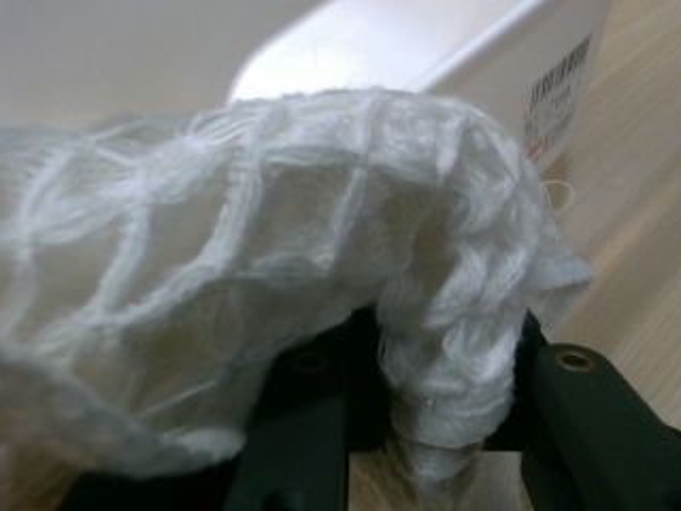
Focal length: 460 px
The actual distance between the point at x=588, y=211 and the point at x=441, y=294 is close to 12.1 centimeters.
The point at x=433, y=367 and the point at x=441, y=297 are 1.1 centimeters apart.
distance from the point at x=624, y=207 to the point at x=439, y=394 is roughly 12.8 centimeters
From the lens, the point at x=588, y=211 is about 15.9 centimeters away.
